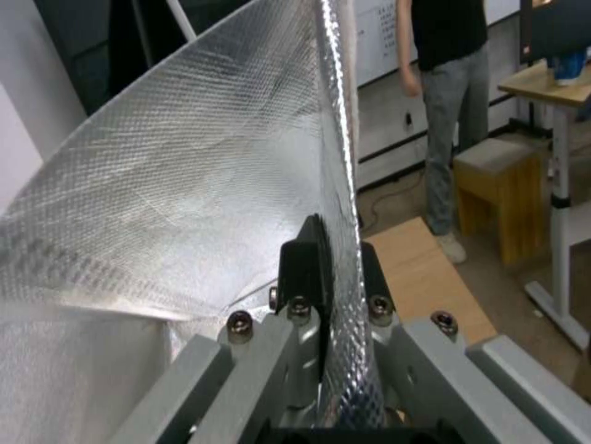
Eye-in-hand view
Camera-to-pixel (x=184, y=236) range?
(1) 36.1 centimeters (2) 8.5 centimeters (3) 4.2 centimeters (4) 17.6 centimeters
4
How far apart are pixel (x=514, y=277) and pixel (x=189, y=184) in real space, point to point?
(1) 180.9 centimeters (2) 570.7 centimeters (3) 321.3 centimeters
1
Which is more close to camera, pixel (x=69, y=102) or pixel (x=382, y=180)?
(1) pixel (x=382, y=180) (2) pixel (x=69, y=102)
2
